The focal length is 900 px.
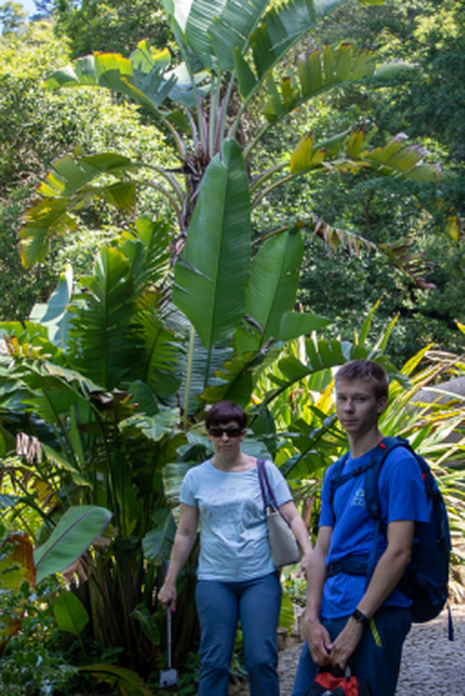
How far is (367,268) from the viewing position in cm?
1771

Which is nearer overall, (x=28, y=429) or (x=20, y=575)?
(x=20, y=575)

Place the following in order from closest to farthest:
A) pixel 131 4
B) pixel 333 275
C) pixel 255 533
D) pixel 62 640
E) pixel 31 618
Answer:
pixel 31 618
pixel 255 533
pixel 62 640
pixel 333 275
pixel 131 4

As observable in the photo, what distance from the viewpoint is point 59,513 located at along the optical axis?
609 cm

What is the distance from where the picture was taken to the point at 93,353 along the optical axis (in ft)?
18.0

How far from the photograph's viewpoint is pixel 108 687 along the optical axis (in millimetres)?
5415

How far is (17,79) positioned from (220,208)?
43.6ft

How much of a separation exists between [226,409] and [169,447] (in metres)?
1.29

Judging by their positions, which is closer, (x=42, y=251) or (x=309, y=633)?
(x=309, y=633)

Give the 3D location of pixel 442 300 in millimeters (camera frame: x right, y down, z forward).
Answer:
(4156, -932, 17696)

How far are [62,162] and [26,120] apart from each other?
1170 centimetres

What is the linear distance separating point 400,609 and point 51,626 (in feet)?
7.54

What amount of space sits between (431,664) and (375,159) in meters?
3.62

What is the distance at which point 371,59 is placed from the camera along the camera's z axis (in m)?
6.64

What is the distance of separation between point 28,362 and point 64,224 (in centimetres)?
235

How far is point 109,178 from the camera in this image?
54.6ft

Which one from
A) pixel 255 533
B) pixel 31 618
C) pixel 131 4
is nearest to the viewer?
pixel 31 618

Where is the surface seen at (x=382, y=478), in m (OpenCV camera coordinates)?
(0.52, 0.45, 3.04)

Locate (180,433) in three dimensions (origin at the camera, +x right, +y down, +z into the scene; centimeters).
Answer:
(-30, 50, 518)

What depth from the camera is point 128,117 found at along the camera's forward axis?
17131mm

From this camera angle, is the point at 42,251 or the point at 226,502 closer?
the point at 226,502

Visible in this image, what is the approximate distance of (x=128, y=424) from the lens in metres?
5.15

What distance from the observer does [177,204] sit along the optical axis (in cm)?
666
